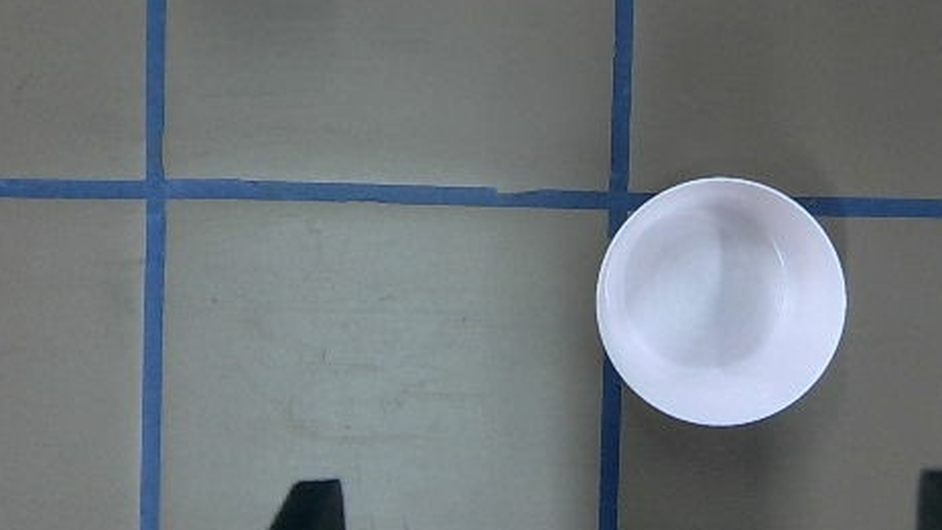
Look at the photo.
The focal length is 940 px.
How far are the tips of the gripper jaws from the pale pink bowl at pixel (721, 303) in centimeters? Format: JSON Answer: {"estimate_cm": 34.4}
